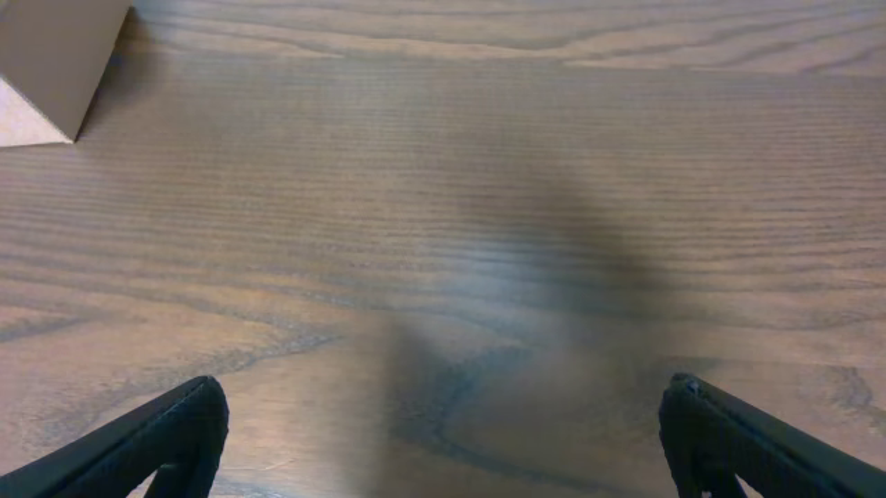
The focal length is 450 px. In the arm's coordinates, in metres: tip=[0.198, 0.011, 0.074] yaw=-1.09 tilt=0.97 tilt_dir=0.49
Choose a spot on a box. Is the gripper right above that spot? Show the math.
Box: at (57, 32)
Where the gripper would land: (443, 458)
Offset right in the picture ≈ -0.209 m
Offset up in the picture ≈ 0.204 m
Picture right, in the arm's axes = (cos(yaw), sin(yaw)) = (cos(-1.09), sin(-1.09)) = (0.462, -0.887)
Picture up, in the arm's axes = (-sin(yaw), cos(yaw)) = (0.887, 0.462)
Move = offset right × picture right + offset up × picture up = -0.209 × (0.462, -0.887) + 0.204 × (0.887, 0.462) = (0.084, 0.280) m
Target = tip + move = (0.198, 0.011) + (0.084, 0.280) = (0.282, 0.291) m
Distance to move = √(0.084² + 0.280²) = 0.292 m
Lined up (within 0.02 m)? 0.292 ≥ 0.02, so no
